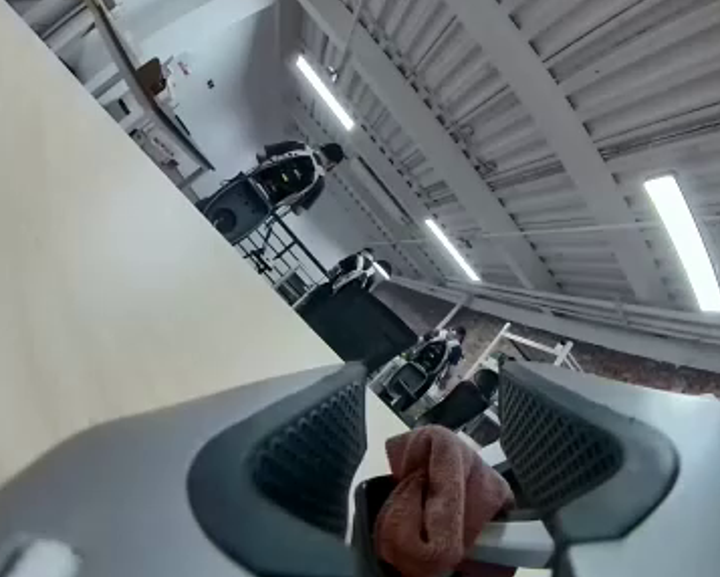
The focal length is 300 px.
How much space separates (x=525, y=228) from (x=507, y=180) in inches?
30.94

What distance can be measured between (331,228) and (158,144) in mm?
3078

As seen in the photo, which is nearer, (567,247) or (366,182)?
(567,247)

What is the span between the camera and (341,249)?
4.978 m

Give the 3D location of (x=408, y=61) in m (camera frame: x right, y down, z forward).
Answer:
(0.444, -2.510, 2.752)

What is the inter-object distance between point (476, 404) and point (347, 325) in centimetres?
149.7

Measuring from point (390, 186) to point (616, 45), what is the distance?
12.610ft

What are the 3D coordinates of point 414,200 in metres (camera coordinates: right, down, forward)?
(0.878, -1.445, 4.822)

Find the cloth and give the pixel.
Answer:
(438, 499)

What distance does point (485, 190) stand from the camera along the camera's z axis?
340.5cm

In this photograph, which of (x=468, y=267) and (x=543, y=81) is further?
(x=468, y=267)

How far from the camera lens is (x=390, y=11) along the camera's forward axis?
7.628 feet

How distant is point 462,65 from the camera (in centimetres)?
223.6

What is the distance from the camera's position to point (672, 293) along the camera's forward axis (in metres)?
2.136

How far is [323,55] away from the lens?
153.98 inches

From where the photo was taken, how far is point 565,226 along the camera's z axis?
2.804 metres

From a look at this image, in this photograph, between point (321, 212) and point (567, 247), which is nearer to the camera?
point (567, 247)

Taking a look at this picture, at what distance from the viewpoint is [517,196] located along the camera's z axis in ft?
10.213
